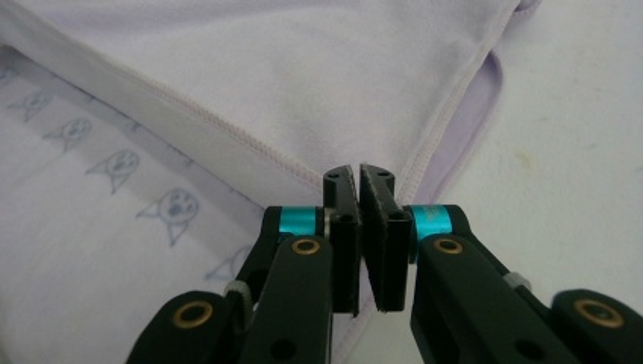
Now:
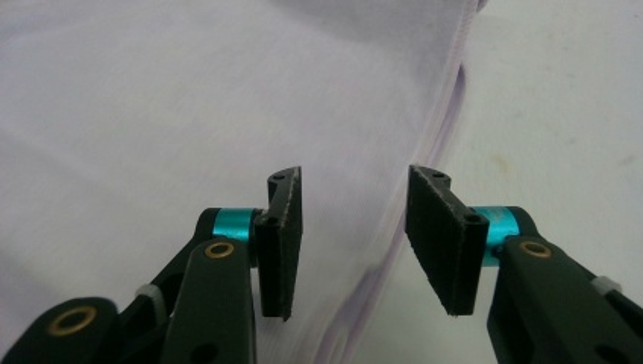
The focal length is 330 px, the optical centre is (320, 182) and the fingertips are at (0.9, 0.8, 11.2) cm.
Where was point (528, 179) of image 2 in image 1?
[548, 176]
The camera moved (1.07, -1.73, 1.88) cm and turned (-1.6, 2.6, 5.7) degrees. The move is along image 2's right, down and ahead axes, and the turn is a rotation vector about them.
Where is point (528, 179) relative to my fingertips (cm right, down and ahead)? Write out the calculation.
Match in image 1: (548, 176)
Lens distortion: small
Corrected for the turn = (548, 176) rotated by (1.6, -2.6, -5.7) degrees = (525, 146)
Parallax in y = 146 - 179 = -33 px
Pixels from centre = 146 - 182 = -36 px
Depth = (focal length * move down - pixels from centre * move ahead) / parallax = (330 * (-1.73) - (-36) * 1.88) / (-33) = (-570.9 - (-67.68)) / (-33) = -503.22 / (-33) = 15.2 cm
Right of the camera = (x - centre x) * depth / focal length = (528 - 320) * 15.2 / 330 = 9.6 cm
Down from the camera = (y - centre y) * depth / focal length = (179 - 182) * 15.2 / 330 = -0.1 cm
From the fingertips = (right, down, depth) - fingertips = (9.6, -0.1, 15.2) - (0.9, 0.8, 11.2) = (8.7, -0.9, 4.0) cm
Between the fingers? no
